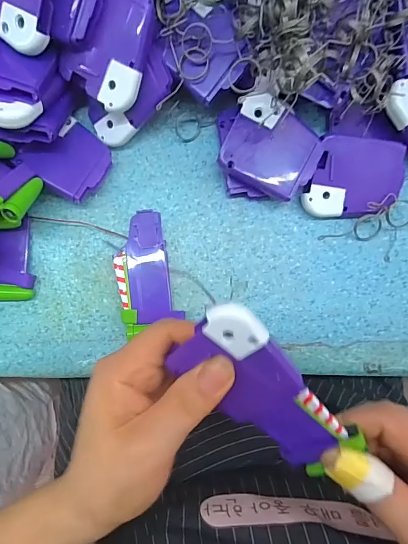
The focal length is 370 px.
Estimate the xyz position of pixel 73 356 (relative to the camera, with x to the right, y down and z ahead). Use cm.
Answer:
(-9.6, 6.2, 25.7)

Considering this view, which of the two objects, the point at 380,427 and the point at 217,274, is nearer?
the point at 380,427

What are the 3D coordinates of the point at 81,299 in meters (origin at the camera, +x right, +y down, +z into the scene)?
(-0.090, 0.021, 0.262)

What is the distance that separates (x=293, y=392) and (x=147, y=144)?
0.20 metres

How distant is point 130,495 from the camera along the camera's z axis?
0.16 meters

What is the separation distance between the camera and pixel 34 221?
0.856 ft

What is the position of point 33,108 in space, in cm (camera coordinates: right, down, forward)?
(-10.2, -9.6, 22.1)

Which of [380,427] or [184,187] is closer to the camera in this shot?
[380,427]

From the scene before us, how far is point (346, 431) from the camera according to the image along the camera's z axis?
7.80 inches

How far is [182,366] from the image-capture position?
0.18 metres

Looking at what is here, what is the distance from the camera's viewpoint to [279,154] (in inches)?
10.07

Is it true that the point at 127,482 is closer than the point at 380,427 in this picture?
Yes

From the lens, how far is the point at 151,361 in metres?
0.18

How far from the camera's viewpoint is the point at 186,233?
0.27 m

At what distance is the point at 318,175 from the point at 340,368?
0.450 feet

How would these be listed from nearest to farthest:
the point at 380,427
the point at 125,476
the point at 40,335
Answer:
the point at 125,476
the point at 380,427
the point at 40,335

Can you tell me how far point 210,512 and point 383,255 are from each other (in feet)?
0.74

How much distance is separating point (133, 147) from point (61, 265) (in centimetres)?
9.9

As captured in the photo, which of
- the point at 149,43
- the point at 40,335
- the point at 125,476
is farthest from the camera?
the point at 40,335

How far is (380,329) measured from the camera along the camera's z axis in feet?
0.91

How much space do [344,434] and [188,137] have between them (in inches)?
8.51

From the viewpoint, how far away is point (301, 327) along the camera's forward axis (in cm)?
27.2

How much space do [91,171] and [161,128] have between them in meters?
0.06
